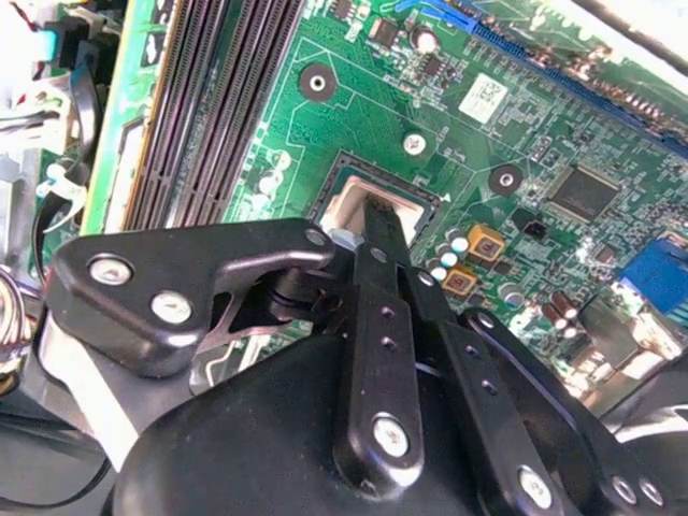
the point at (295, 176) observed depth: 0.16m
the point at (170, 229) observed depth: 0.09m
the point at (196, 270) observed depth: 0.08m
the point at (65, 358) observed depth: 0.07m
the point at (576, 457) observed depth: 0.09m
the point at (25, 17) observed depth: 0.14m
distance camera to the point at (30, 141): 0.12m
